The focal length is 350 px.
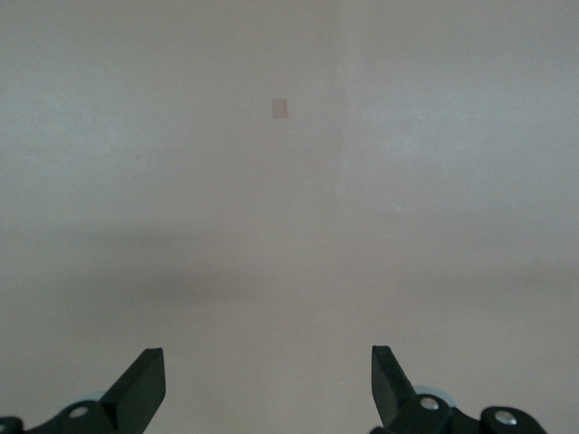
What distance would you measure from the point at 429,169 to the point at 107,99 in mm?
513

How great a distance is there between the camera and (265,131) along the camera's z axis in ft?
1.787

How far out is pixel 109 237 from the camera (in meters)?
0.561

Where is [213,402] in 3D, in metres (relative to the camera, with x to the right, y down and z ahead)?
(-0.136, 0.317, 0.606)

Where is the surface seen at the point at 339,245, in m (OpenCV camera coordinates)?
(0.077, 0.040, 0.574)

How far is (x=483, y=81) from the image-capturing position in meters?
0.542

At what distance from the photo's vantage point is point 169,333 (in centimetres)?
58.6

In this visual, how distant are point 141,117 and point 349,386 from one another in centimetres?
56.3

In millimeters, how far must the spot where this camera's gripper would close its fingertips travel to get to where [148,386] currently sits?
54

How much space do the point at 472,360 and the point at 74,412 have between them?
659mm

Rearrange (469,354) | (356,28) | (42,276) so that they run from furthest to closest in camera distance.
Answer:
(469,354)
(42,276)
(356,28)

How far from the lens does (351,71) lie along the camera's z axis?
0.535 metres

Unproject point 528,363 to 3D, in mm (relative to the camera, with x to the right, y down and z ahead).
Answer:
(416, 250, 610)

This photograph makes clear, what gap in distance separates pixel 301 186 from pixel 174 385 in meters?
0.404

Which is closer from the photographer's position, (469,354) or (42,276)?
(42,276)

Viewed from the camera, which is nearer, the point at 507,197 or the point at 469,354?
the point at 507,197

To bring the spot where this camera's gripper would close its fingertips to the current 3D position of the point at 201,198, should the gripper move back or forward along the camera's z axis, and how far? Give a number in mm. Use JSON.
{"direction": "forward", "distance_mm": 392}

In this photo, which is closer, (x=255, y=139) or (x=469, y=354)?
(x=255, y=139)

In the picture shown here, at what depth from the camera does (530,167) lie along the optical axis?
0.563 m

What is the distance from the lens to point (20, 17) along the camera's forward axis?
0.511m

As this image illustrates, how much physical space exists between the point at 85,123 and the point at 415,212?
53.8 centimetres

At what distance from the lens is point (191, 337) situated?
1.931ft

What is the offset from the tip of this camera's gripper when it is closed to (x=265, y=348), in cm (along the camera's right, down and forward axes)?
(-3.5, 15.5, 43.1)

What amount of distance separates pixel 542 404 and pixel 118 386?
76.3 centimetres

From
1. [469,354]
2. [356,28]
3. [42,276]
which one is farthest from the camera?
[469,354]

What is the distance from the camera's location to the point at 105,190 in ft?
1.804

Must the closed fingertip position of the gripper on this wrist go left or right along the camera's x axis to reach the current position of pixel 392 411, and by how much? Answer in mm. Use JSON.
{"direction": "right", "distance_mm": 46}
